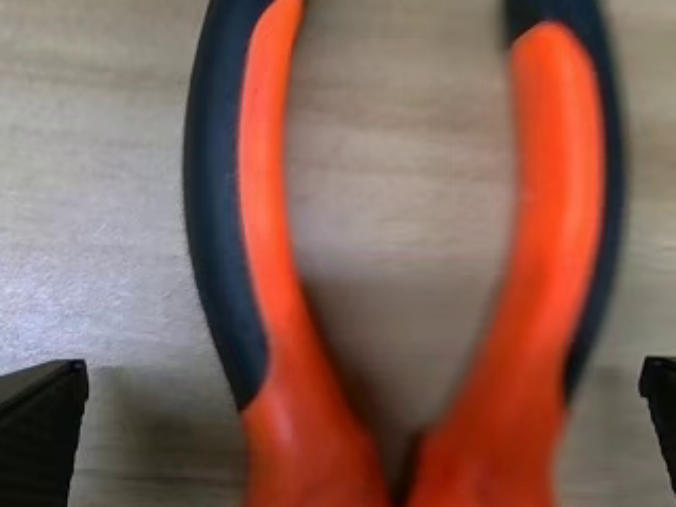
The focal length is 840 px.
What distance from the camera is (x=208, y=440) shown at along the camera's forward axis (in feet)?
0.38

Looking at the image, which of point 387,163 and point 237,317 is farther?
point 387,163

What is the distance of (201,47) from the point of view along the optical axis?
0.11 metres

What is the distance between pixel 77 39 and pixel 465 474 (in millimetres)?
81

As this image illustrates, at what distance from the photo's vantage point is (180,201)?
12.0 cm

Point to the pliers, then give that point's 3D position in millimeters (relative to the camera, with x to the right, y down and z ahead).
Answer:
(499, 415), at (21, 21, 108)

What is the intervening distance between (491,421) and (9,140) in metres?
0.08

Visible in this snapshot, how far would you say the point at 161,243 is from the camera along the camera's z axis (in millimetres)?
118

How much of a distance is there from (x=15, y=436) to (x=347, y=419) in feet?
0.14

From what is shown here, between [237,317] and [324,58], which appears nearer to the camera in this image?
[237,317]

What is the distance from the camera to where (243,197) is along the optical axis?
107 mm

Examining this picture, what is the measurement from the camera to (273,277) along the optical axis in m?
0.11

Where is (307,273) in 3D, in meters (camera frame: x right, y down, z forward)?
(-0.005, 0.003, 0.121)

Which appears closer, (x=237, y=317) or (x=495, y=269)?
(x=237, y=317)

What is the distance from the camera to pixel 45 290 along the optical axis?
11.4 centimetres

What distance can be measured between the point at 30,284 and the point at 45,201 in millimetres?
12

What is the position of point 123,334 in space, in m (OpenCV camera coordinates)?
(-0.030, 0.012, 0.115)

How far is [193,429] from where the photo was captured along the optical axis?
114 millimetres
